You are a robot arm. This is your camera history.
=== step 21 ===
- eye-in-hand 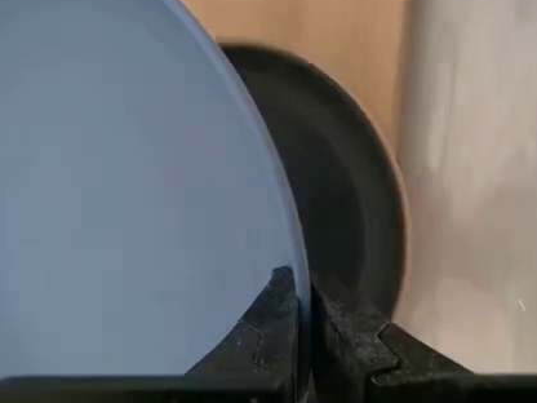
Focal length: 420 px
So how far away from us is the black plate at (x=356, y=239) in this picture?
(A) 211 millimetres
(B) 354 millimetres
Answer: (A)
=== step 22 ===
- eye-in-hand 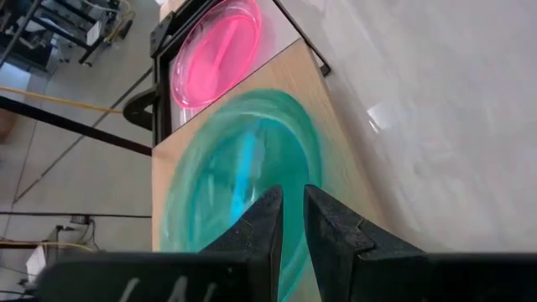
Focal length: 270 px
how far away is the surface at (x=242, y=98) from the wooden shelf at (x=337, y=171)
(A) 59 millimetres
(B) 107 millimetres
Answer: (B)
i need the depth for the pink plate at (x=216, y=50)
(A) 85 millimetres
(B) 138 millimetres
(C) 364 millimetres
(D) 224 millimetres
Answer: (C)
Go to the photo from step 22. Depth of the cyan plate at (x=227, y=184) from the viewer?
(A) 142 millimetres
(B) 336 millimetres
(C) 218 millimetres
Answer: (C)
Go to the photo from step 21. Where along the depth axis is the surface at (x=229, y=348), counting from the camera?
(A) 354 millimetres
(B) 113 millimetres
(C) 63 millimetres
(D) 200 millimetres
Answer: (C)
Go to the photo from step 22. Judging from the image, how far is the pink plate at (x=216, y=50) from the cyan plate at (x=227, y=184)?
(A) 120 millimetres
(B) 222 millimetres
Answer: (B)
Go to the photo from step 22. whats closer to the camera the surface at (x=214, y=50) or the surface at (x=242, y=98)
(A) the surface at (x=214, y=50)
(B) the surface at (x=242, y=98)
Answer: (B)
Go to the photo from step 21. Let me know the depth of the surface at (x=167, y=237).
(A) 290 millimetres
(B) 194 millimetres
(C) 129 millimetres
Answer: (C)
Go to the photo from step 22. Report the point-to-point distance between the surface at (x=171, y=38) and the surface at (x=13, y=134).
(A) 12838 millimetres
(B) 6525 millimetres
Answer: (B)
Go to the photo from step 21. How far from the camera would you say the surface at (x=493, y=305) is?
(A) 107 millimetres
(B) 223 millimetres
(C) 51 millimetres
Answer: (B)
